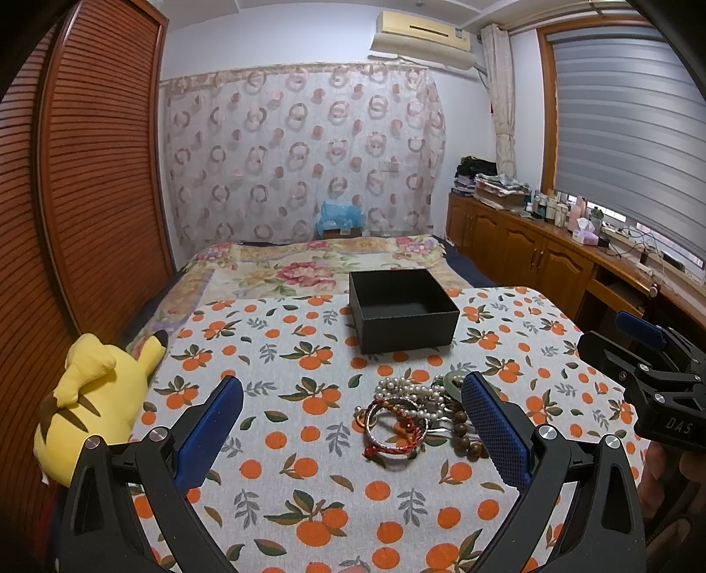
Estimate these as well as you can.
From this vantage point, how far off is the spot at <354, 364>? The depth is 32.9 cm.
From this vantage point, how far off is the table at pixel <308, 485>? The depth is 19.5 cm.
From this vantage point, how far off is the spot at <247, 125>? The depth is 165.2 cm.
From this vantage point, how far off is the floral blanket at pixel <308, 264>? The depth is 132.0 cm.
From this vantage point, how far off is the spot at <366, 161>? The depth is 198.5 cm.
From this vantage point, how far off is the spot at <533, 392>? The depth is 27.3 cm.
